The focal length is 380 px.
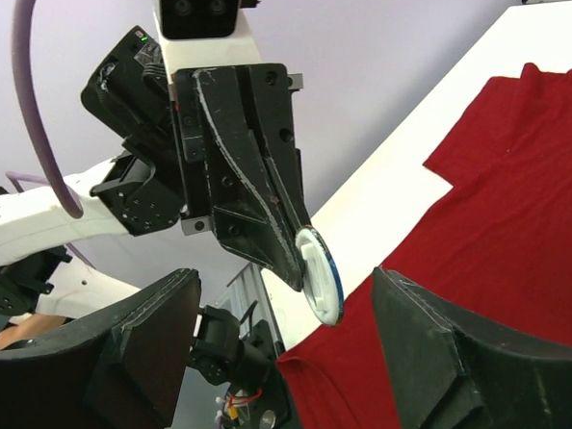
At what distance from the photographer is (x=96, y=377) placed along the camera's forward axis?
80 mm

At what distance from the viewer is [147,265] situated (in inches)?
31.70

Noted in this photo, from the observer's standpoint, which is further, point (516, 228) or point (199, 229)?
point (516, 228)

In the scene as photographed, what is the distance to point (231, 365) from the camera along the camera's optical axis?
1.736 ft

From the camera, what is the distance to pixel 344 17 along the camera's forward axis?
67.5cm

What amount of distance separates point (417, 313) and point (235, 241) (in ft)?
0.448

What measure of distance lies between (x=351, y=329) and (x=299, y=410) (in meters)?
0.126

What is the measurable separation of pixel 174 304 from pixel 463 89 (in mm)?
681

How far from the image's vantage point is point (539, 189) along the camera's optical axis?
1.419ft

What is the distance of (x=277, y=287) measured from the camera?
0.721 metres

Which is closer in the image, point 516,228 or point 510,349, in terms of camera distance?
point 510,349

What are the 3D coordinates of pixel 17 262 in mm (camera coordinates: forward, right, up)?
(416, -297, -53)

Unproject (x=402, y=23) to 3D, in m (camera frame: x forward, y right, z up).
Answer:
(0.700, 0.216, 0.356)

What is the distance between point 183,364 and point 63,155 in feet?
2.188

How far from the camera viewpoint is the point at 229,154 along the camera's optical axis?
192 mm

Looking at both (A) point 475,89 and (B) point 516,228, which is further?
(A) point 475,89

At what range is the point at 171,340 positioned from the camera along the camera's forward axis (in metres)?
0.118

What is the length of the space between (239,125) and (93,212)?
21.5cm

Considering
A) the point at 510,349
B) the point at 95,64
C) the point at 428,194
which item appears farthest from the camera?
the point at 95,64

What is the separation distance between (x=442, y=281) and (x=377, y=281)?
358 mm

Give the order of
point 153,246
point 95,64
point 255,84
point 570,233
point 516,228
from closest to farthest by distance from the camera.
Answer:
point 255,84
point 570,233
point 516,228
point 95,64
point 153,246

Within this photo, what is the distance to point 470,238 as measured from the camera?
463 mm

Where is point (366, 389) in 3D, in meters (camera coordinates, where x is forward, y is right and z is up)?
(0.443, 0.095, -0.206)
